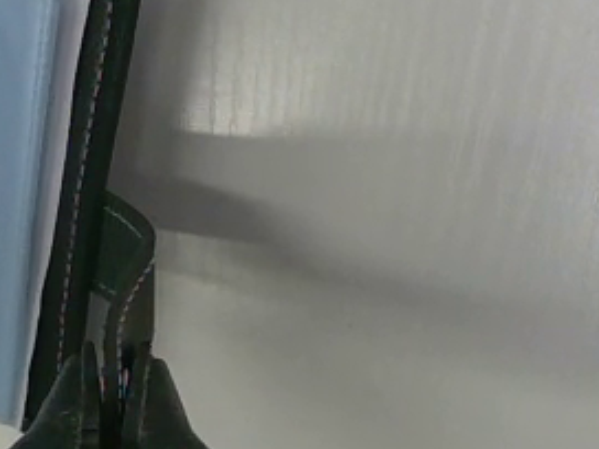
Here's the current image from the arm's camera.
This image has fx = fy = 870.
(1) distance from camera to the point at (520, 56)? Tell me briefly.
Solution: The point at (520, 56) sits about 15.3 cm away.
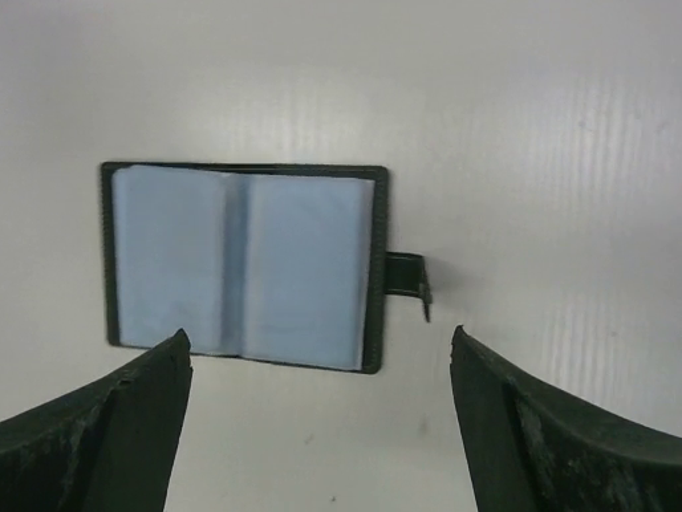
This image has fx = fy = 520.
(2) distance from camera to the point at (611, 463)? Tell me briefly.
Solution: The point at (611, 463) sits about 6.2 cm away.
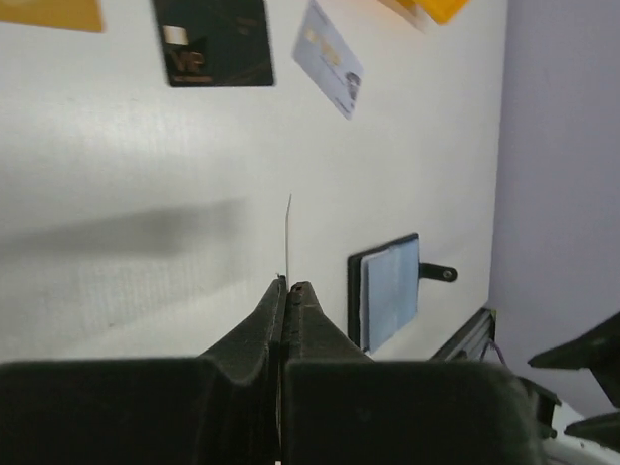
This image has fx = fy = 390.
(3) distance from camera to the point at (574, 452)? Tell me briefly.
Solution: The point at (574, 452) sits about 50.4 cm away.
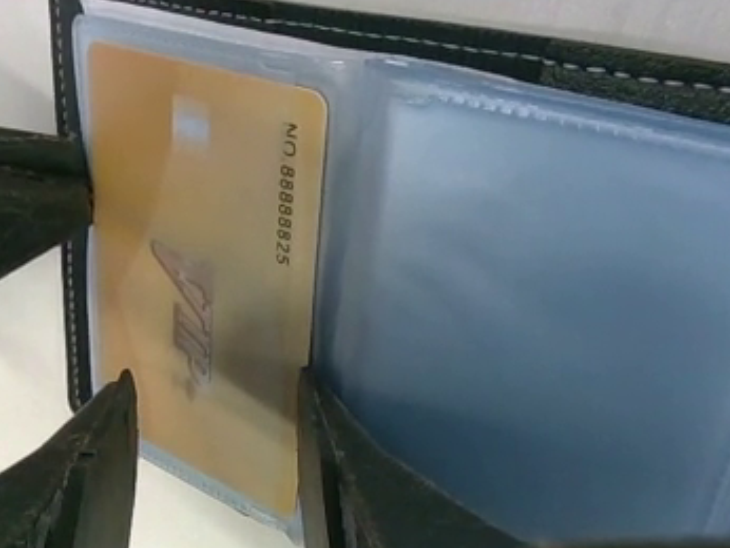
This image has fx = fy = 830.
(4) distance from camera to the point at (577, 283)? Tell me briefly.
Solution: The point at (577, 283) sits about 11.9 cm away.
